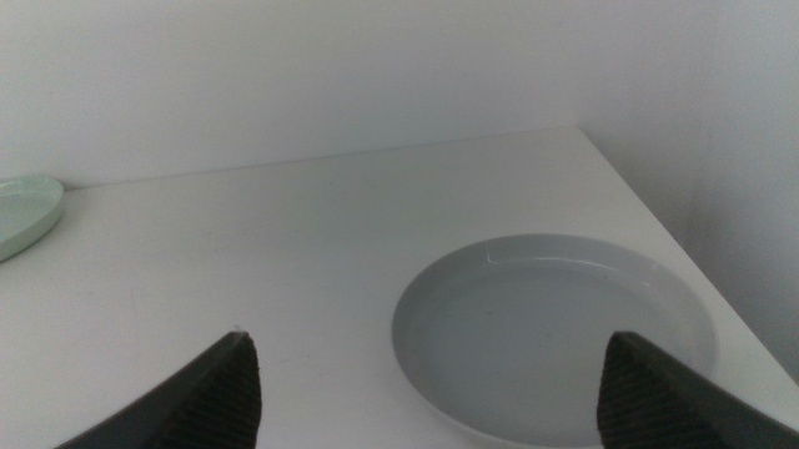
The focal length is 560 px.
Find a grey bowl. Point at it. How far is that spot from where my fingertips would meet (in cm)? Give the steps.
Where the fingertips would meet: at (426, 379), depth ≈ 11.9 cm
Grey bowl: at (557, 331), depth ≈ 35.8 cm
Forward = object depth - fingertip depth = 35.8 - 11.9 = 23.9 cm
Right of the fingertips ≈ 9.8 cm
Down from the fingertips ≈ 3.4 cm
Total distance = √(forward² + right² + down²) = √(23.9² + 9.8² + 3.4²) = 26.1 cm
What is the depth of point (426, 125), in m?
0.619
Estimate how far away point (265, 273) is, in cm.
45.1
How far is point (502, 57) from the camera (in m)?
0.587
